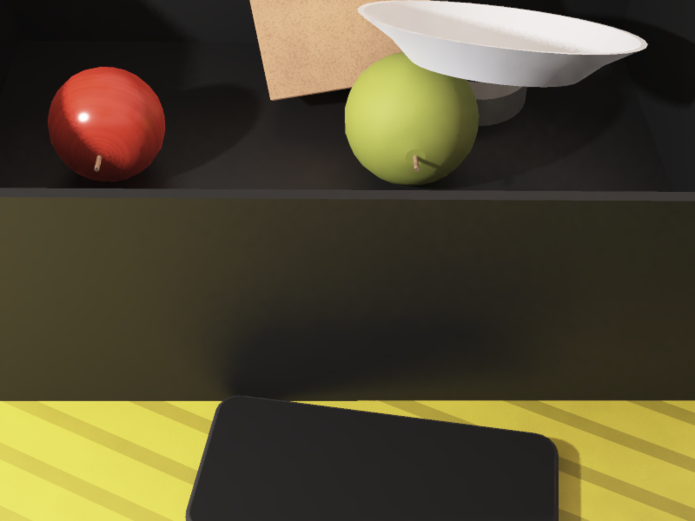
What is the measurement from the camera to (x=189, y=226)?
0.414 meters

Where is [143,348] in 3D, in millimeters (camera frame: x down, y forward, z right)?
(38, 462, -87)

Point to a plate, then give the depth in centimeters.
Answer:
(499, 34), 58.5 centimeters

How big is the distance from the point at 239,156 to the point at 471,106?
137mm

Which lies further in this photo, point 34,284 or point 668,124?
point 668,124

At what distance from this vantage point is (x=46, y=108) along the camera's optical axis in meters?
0.641

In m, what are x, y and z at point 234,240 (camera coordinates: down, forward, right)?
(-0.008, 0.420, -0.044)

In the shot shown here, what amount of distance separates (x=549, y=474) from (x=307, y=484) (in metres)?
0.102

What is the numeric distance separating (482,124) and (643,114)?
0.100 m

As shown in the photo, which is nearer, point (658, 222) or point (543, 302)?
point (658, 222)

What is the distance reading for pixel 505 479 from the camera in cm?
45.0

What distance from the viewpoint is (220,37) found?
2.283 ft

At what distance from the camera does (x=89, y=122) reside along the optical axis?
0.550 metres

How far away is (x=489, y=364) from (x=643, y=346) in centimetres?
6.7

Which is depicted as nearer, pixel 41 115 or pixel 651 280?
pixel 651 280

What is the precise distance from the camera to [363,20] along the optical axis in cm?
60.0

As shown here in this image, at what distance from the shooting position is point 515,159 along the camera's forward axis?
0.617m

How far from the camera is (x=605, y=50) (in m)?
0.544
